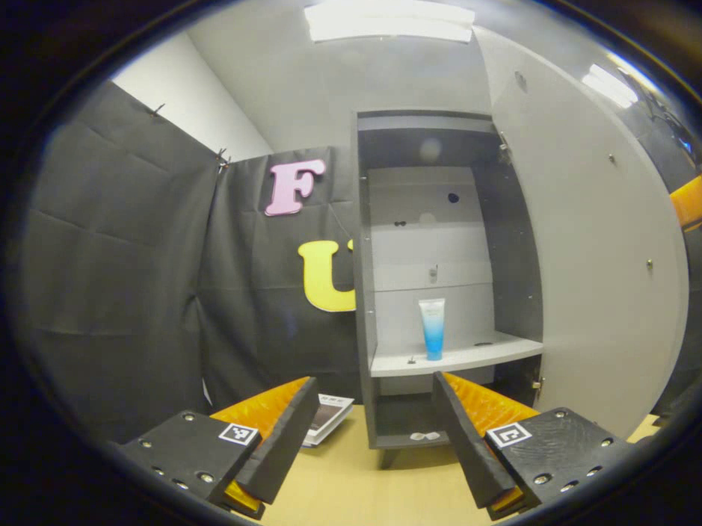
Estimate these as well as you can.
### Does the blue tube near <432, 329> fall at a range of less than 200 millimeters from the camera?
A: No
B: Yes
A

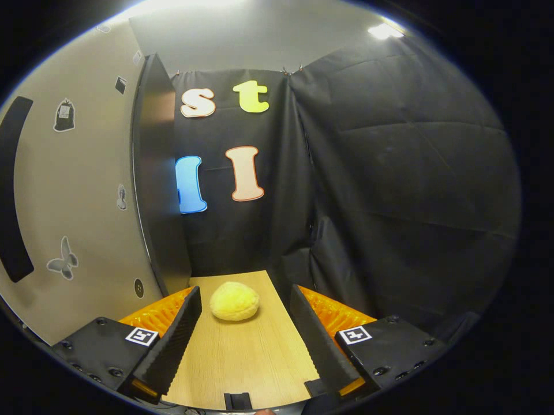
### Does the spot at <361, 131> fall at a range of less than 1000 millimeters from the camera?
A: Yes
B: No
A

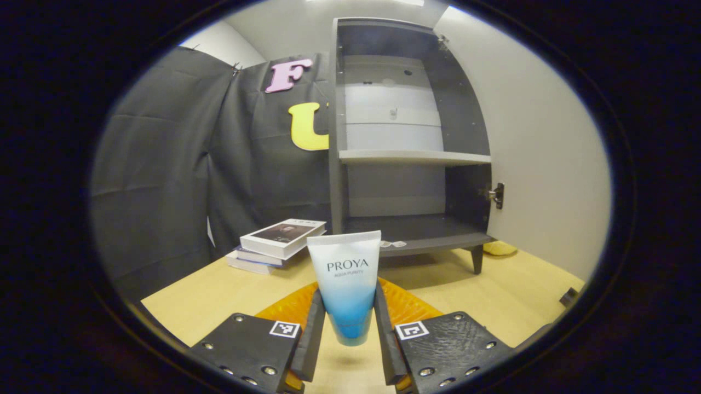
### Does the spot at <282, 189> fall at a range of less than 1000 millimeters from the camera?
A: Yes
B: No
A

